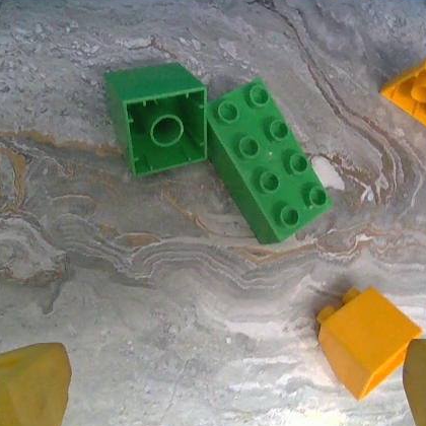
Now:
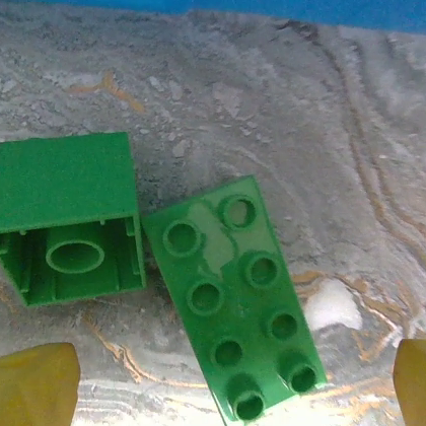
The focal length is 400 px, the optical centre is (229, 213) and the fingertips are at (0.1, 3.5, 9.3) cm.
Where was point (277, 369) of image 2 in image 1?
[301, 195]
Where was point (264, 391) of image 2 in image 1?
[296, 209]
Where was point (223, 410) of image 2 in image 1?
[274, 223]
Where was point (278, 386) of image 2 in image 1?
[304, 206]
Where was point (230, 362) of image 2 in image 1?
[273, 187]
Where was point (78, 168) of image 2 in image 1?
[161, 74]
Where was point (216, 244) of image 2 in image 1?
[249, 115]
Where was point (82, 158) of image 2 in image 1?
[161, 71]
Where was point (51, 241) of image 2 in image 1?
[153, 118]
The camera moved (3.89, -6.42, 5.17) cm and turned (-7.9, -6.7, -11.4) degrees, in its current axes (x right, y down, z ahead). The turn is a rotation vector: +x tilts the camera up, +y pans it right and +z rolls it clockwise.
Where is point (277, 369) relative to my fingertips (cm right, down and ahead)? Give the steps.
Match in image 1: (301, 195)
Lens distortion: small
Corrected for the turn = (301, 195) rotated by (7.9, 6.7, 11.4) degrees = (360, 158)
Parallax in y = 158 − 369 = -211 px
Pixels from centre = 158 − 213 = -55 px
Depth = (focal length × move down − pixels from centre × move ahead) / parallax = (400 × (-6.42) − (-55) × 5.17) / (-211) = (-2568 − (-284.35)) / (-211) = -2283.65 / (-211) = 10.8 cm
Right of the camera = (x − centre x) × depth / focal length = (277 − 229) × 10.8 / 400 = 1.3 cm
Down from the camera = (y − centre y) × depth / focal length = (369 − 213) × 10.8 / 400 = 4.2 cm
From the fingertips = (right, down, depth) − fingertips = (1.3, 4.2, 10.8) − (0.1, 3.5, 9.3) = (1.2, 0.7, 1.5) cm
Between the fingers? maybe
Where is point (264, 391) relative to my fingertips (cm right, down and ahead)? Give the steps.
Match in image 1: (296, 209)
Lens distortion: small
Corrected for the turn = (296, 209) rotated by (7.9, 6.7, 11.4) degrees = (351, 172)
Parallax in y = 172 − 391 = -219 px
Pixels from centre = 172 − 213 = -41 px
Depth = (focal length × move down − pixels from centre × move ahead) / parallax = (400 × (-6.42) − (-41) × 5.17) / (-219) = (-2568 − (-211.97)) / (-219) = -2356.03 / (-219) = 10.8 cm
Right of the camera = (x − centre x) × depth / focal length = (264 − 229) × 10.8 / 400 = 0.9 cm
Down from the camera = (y − centre y) × depth / focal length = (391 − 213) × 10.8 / 400 = 4.8 cm
From the fingertips = (right, down, depth) − fingertips = (0.9, 4.8, 10.8) − (0.1, 3.5, 9.3) = (0.8, 1.3, 1.5) cm
Between the fingers? no
